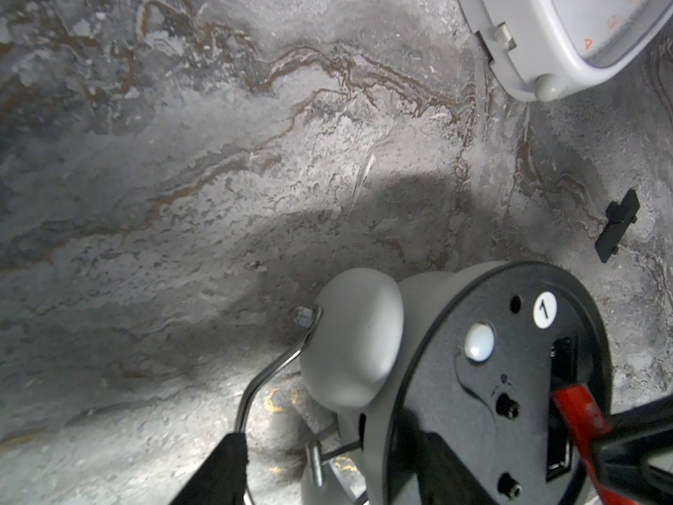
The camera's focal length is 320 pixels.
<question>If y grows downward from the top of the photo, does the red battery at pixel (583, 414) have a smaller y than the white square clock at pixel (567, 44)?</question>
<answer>No.</answer>
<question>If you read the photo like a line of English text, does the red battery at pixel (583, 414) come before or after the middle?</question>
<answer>After.</answer>
